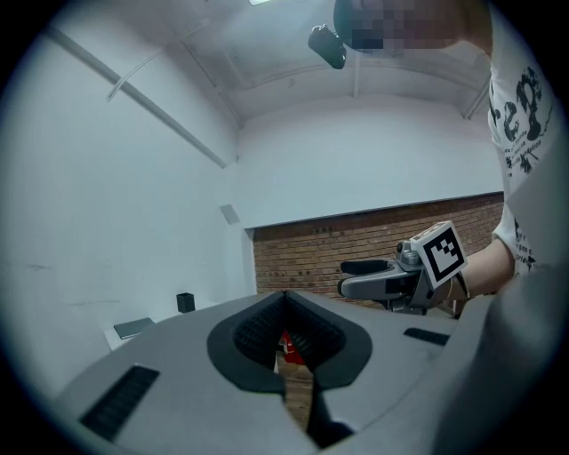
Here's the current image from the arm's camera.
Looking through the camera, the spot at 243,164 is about 5.5 ft away.
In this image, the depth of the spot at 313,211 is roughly 4.4 ft.
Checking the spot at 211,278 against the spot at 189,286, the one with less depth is the spot at 189,286.
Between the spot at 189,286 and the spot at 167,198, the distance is 2.3 ft.
